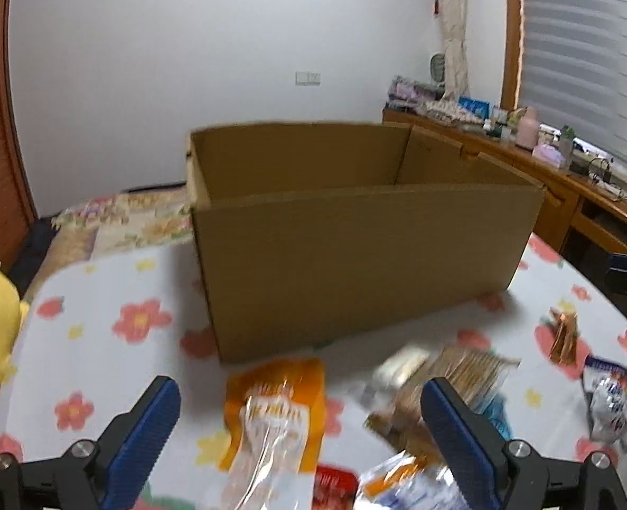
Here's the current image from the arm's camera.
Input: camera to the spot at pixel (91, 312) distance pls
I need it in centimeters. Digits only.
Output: 25.2
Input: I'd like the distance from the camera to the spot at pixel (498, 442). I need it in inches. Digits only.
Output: 2.6
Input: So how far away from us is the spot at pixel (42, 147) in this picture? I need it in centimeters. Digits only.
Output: 140.9
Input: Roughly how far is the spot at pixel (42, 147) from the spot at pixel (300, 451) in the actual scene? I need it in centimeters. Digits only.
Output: 223.8
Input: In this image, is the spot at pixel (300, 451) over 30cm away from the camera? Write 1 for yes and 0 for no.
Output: 0
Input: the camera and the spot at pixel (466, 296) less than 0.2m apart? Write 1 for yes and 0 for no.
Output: 0
